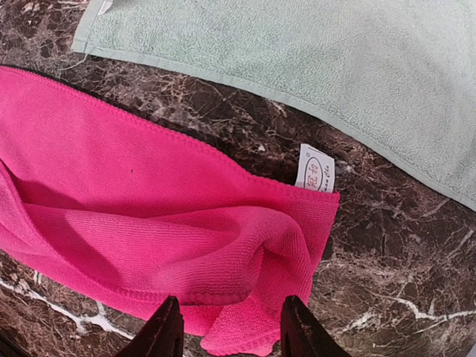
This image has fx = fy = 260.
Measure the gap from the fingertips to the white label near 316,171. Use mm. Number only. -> 96
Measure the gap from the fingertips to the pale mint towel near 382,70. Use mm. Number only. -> 178
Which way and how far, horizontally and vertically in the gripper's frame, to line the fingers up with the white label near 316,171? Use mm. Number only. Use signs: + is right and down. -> [52, -26]
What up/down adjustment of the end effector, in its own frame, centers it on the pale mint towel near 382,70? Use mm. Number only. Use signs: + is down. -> -93
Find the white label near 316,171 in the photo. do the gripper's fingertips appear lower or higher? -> lower
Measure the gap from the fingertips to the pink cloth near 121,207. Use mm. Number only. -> 97
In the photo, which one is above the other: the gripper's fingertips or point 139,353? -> the gripper's fingertips
